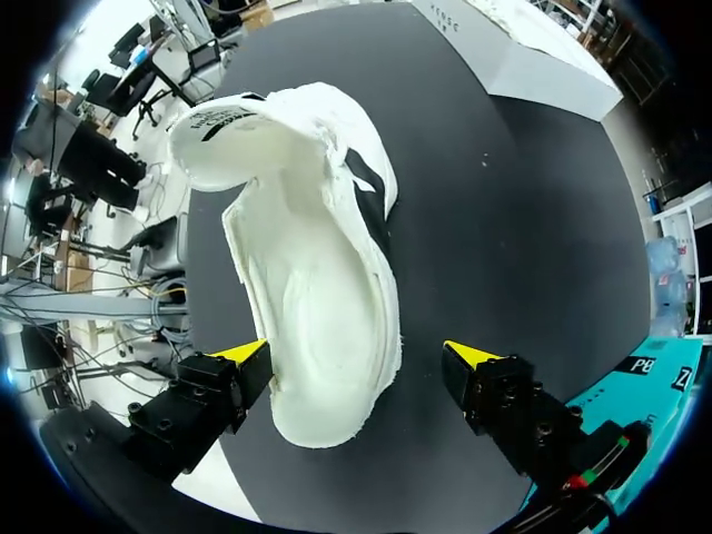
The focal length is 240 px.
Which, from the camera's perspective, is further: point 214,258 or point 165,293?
point 165,293

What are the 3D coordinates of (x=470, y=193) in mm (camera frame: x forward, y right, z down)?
(204, 110, -68)

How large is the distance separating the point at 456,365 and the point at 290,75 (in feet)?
1.27

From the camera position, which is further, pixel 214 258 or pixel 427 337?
pixel 214 258

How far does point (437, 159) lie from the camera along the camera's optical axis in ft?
0.70

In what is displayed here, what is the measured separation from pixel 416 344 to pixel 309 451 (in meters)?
0.16

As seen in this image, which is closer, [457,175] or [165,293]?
[457,175]

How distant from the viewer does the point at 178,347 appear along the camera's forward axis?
27.11 inches

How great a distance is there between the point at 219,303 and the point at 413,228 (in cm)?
20.9

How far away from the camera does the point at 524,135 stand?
20.6cm

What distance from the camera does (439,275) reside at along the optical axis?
19.7 centimetres

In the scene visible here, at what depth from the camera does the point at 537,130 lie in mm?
205

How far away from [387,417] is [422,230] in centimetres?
17.6

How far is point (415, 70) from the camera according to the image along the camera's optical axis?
234 mm

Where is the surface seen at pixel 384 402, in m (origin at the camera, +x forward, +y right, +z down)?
(0.186, 0.024, 0.127)

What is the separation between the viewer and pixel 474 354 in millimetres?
87

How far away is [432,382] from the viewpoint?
7.26 inches
